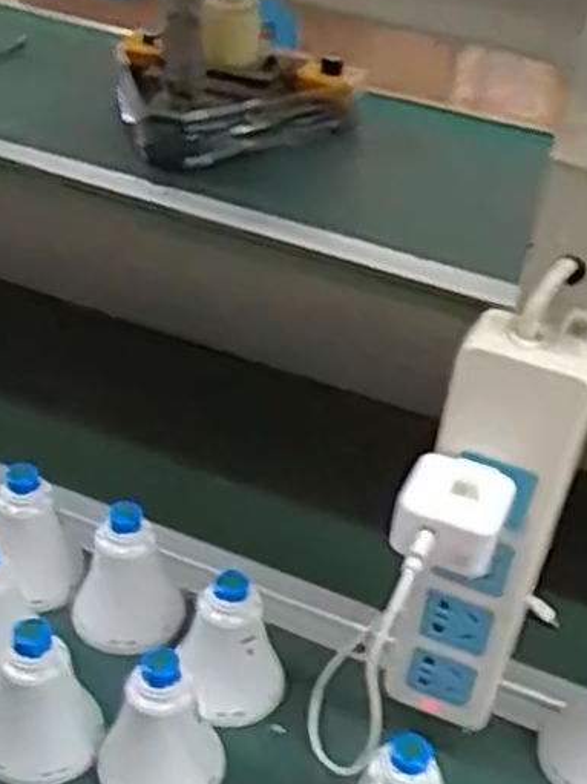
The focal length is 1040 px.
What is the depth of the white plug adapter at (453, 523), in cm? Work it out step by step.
Edge pixels: (470, 459), (431, 566)
Actual size: about 4.7 cm
Apparent size = sqrt((470 - 431)^2 + (566 - 459)^2) = 114 px
Depth = focal length * actual size / apparent size = 1040 * 4.7 / 114 = 42.9 cm
